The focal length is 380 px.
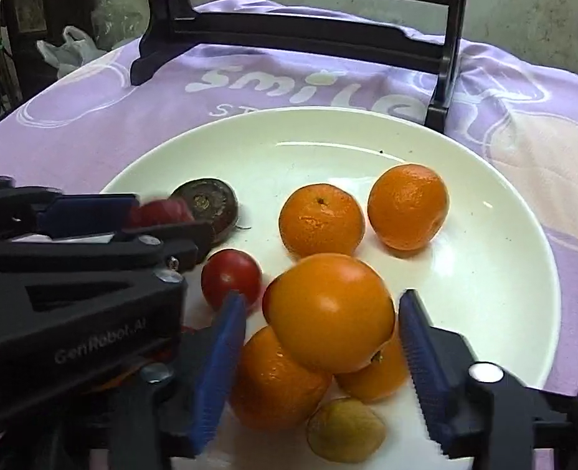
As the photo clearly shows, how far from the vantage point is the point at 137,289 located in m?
0.08

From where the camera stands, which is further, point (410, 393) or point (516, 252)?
point (516, 252)

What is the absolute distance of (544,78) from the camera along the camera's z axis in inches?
13.34

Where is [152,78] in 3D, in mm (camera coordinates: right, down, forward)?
(-165, -181, 409)

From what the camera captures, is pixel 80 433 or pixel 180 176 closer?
pixel 80 433

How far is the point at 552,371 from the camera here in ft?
0.50

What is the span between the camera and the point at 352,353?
0.11m

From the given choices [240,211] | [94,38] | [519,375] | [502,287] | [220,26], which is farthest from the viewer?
[94,38]

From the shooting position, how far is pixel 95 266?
90 millimetres

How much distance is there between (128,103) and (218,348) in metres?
0.34

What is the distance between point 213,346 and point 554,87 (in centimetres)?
42.8

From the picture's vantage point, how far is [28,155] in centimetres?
30.5

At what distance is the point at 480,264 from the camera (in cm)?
19.3

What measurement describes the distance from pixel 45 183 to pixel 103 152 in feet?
0.19

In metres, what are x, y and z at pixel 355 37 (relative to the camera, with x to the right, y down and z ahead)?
(0.064, -0.195, 0.339)

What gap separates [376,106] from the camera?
319 millimetres

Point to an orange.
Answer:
(331, 318)

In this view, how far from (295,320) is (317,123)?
0.18 metres
